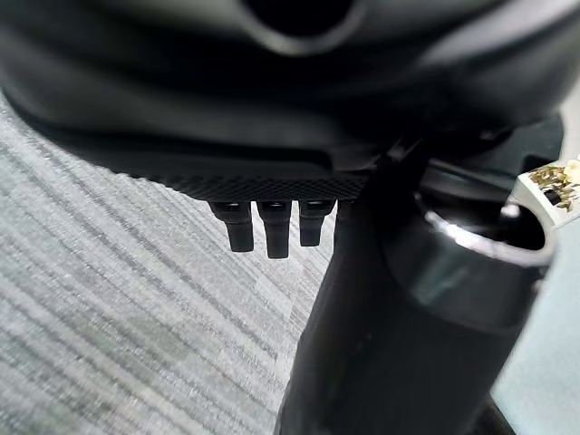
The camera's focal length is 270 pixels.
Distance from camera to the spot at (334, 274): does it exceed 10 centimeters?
No
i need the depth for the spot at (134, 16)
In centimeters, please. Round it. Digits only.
4
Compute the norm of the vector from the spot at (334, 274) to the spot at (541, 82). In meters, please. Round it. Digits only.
0.05
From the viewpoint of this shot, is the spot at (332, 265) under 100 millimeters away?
Yes
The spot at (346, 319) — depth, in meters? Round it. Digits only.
0.06
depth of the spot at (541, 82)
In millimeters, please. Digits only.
47
